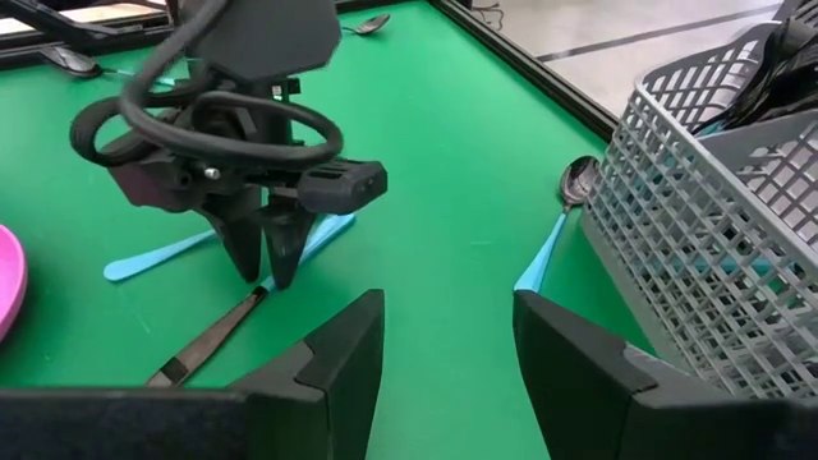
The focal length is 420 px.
To grasp the blue handle near (132, 266), the jaws have to slide left.
Along the gripper's pointing direction, the spoon near (580, 173) lies ahead of the fingertips by 11.0 in.
The arm's lateral step to align the jaws with the grey basket near (699, 219) is 6.0 in right.
